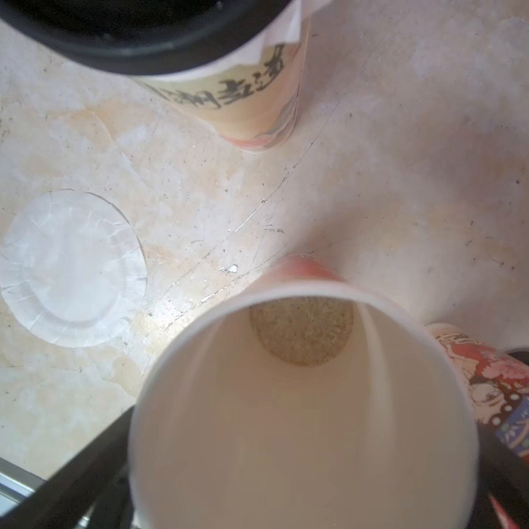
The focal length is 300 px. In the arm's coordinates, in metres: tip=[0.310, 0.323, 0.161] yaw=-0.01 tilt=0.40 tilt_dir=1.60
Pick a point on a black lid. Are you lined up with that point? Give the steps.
Black lid: at (134, 37)
Going straight down, the gripper lands at: (294, 314)
Gap right in the image ≈ -0.031 m
Gap up in the image ≈ 0.094 m
Image right, in the arm's axes = (cos(yaw), sin(yaw)) = (cos(-0.01), sin(-0.01)) = (1.000, -0.010)
Image up, in the arm's axes = (-sin(yaw), cos(yaw)) = (0.010, 1.000)
Move = gap right · image right + gap up · image up = -0.031 · (1.000, -0.010) + 0.094 · (0.010, 1.000) = (-0.030, 0.094) m
New position = tip + move = (0.310, 0.323) + (-0.030, 0.094) = (0.280, 0.417) m
Length of the move = √((-0.030)² + 0.094²) = 0.099 m
Lined up (within 0.02 m)? 0.099 ≥ 0.02, so no
